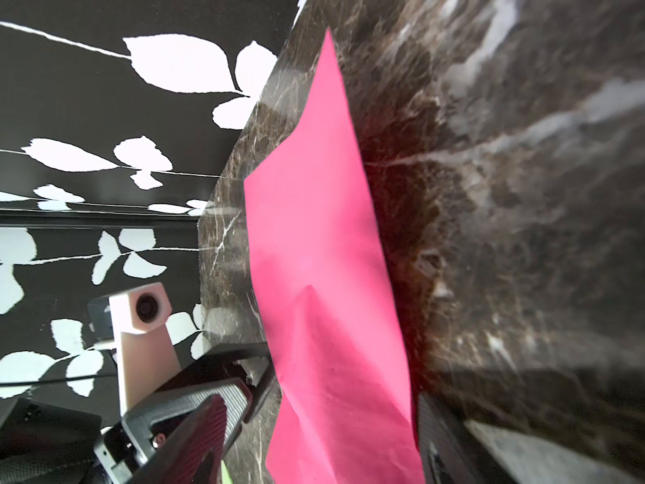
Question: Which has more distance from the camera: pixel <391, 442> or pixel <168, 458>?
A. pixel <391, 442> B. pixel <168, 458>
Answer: A.

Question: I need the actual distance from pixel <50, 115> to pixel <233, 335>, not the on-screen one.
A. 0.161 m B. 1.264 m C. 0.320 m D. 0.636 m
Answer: C.

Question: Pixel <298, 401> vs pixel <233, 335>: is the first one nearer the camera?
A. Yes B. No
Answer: A.

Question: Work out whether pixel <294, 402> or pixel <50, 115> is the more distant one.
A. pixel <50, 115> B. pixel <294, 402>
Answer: A.

